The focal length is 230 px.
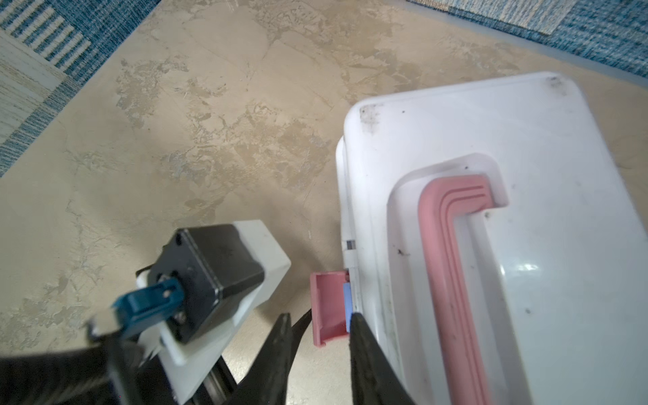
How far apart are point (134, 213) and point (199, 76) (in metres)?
0.210

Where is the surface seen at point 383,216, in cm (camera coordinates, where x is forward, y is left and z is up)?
(12.8, -3.5, -0.9)

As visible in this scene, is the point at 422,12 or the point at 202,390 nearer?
the point at 202,390

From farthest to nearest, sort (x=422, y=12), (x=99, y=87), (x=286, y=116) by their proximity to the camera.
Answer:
(x=99, y=87) > (x=422, y=12) > (x=286, y=116)

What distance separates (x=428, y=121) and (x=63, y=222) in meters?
0.458

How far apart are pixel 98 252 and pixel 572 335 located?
44.2 cm

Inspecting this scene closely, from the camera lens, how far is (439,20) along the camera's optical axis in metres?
0.321

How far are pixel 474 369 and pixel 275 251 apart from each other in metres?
0.095

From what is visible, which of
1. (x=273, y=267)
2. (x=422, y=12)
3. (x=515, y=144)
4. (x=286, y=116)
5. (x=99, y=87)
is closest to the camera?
(x=273, y=267)

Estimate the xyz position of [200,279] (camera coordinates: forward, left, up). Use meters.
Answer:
(0.079, 0.042, -0.026)

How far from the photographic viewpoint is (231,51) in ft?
1.174

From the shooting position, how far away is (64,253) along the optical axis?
299 mm

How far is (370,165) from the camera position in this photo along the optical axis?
5.31 inches

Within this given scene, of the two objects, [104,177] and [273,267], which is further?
[104,177]

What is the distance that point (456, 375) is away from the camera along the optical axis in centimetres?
9.3

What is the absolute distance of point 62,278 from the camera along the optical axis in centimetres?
28.9

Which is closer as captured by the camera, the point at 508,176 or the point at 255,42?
the point at 508,176

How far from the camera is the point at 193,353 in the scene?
0.089 meters

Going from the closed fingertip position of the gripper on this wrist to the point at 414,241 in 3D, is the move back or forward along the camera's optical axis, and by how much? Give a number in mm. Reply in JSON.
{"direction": "forward", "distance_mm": 30}

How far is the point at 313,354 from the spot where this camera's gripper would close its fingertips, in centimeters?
16.2

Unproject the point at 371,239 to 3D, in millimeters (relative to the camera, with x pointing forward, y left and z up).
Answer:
(125, -28, -20)

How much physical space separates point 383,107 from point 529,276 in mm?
112

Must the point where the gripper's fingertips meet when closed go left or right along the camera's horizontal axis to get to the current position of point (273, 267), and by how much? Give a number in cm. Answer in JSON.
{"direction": "left", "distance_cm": 2.0}

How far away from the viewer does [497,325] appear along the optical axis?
10.6cm

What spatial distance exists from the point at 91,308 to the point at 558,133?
45.9 cm

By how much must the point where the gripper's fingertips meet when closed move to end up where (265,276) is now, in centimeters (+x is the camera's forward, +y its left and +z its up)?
(0.4, 2.3, 1.9)

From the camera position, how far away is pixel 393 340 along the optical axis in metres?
0.114
